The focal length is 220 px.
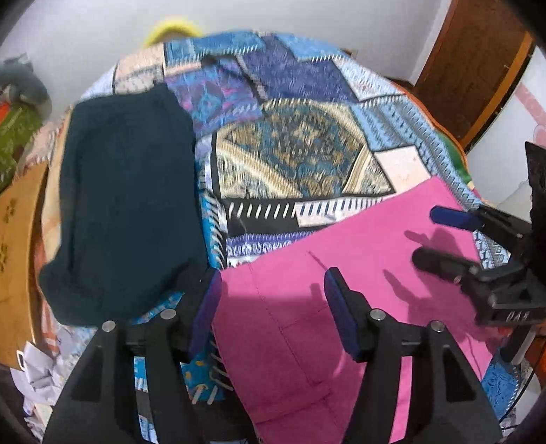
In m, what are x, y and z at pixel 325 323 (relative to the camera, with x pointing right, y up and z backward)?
(0.036, -0.071, -0.135)

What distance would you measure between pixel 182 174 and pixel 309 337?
0.187 metres

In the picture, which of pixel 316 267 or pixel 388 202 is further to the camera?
pixel 388 202

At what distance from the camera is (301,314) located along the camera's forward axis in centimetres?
13.9

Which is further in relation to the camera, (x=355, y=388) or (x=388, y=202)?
(x=388, y=202)

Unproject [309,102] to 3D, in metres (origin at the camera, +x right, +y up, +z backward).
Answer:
(0.058, 0.191, -0.304)

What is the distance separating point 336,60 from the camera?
1.260 feet

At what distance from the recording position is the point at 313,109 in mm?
294

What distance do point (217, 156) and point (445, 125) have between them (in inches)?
85.60

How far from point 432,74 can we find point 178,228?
236.6cm

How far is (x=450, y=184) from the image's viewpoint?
0.911ft

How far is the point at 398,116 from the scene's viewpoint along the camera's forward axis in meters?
0.344

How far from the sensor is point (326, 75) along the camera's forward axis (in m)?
0.385

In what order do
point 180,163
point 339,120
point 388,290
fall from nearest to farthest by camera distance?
point 388,290 < point 180,163 < point 339,120

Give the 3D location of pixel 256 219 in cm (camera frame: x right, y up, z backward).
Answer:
(-1.6, 0.3, -20.9)

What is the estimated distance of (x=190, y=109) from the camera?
366mm

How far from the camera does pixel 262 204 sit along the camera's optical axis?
0.219 meters

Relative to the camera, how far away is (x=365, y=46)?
116.9 cm

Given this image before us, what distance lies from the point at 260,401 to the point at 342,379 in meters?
0.053

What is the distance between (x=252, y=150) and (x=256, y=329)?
0.621 ft

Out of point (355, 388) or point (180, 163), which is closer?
point (355, 388)

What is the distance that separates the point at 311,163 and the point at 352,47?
165.8 centimetres

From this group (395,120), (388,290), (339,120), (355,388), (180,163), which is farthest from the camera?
(395,120)
